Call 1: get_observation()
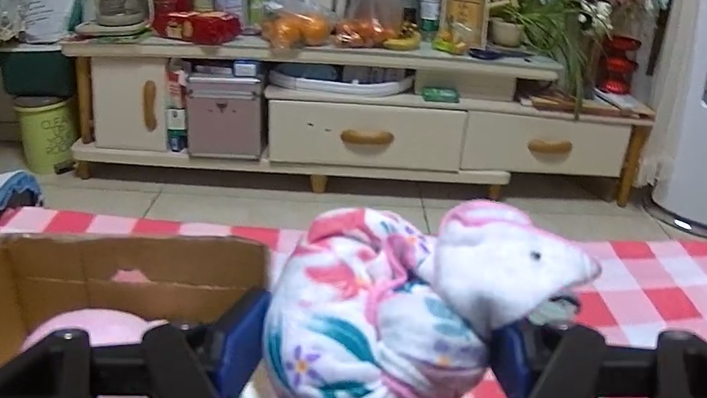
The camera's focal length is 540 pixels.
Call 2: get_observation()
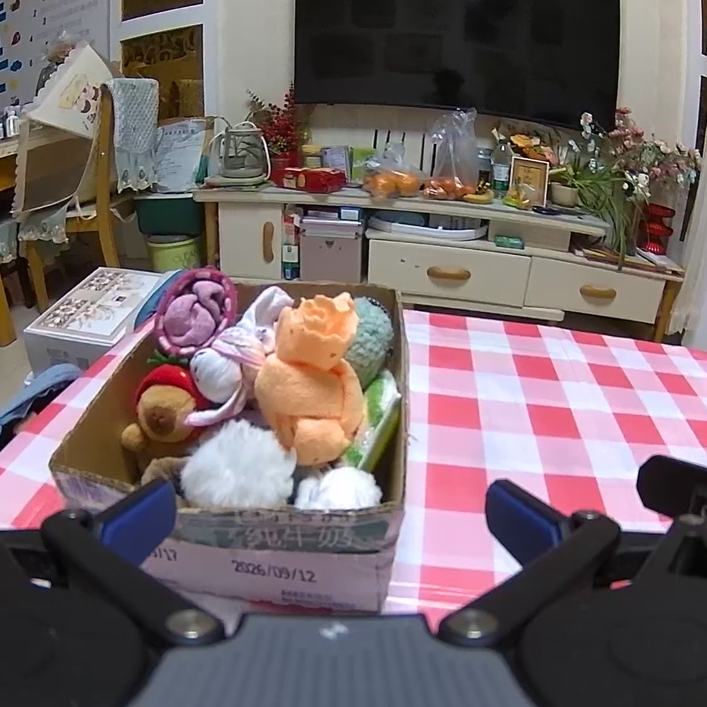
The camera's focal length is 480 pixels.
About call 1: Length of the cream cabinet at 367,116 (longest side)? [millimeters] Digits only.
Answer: 516
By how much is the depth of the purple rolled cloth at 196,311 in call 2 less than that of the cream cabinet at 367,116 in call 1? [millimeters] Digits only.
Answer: 1044
